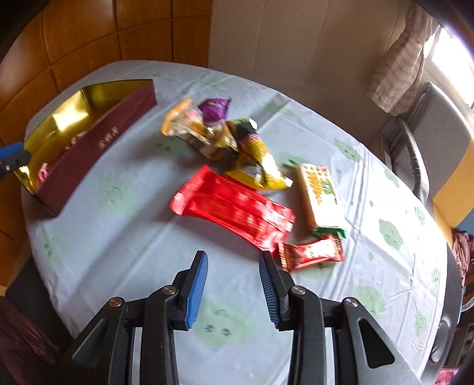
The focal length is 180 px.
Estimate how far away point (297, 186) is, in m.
0.217
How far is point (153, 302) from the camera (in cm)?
6.6
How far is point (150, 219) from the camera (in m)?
0.176
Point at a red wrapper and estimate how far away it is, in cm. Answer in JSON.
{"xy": [211, 197], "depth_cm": 17.8}
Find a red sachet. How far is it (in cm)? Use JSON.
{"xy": [328, 249], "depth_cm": 16.9}
